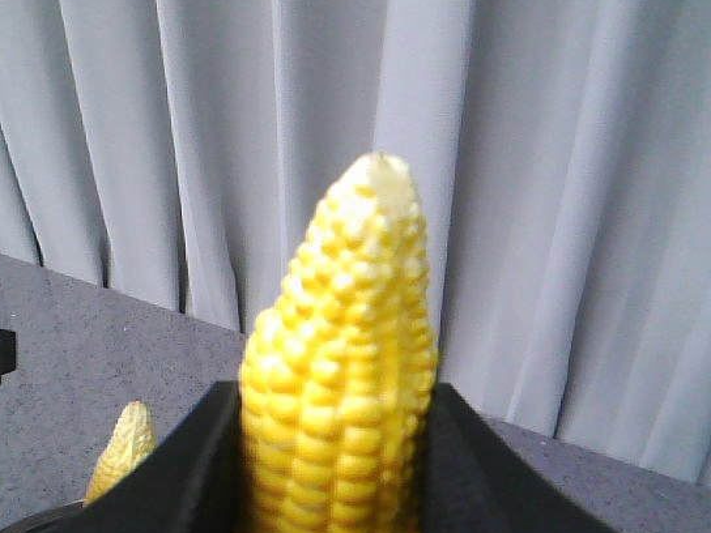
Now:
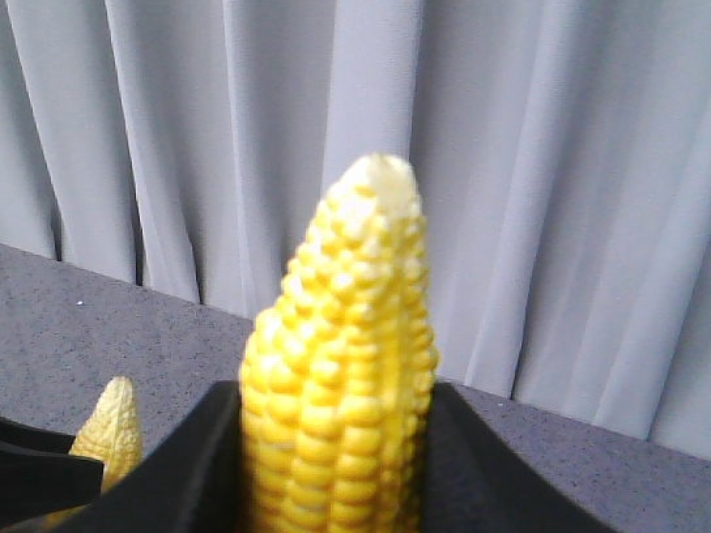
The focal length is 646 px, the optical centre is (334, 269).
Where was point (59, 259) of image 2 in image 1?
[106, 285]
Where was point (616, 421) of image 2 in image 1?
[664, 463]
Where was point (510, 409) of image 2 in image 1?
[553, 448]
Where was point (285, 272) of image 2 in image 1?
hidden
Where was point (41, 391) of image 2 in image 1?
[86, 415]
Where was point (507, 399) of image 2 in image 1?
[550, 437]
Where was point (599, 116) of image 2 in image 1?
[647, 154]
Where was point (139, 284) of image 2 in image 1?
[182, 311]
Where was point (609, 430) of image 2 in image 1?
[657, 473]
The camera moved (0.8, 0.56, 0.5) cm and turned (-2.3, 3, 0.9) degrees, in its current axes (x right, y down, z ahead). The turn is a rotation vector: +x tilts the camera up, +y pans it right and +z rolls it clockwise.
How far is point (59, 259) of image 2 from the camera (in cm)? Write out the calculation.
Same point in image 1: (106, 285)
Lens distortion: small
With the camera's turn undone = (106, 285) rotated by (2.3, -3, -0.9) degrees = (67, 263)
Shift in x = 67 - 59 = 8 px, too small to triangulate
Depth ≈ 87.1 cm
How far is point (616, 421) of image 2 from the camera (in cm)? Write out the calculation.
Same point in image 1: (664, 463)
Lens distortion: small
With the camera's turn undone = (664, 463) rotated by (2.3, -3, -0.9) degrees = (622, 426)
Shift in x = 622 - 616 = 6 px, too small to triangulate
Depth ≈ 62.8 cm
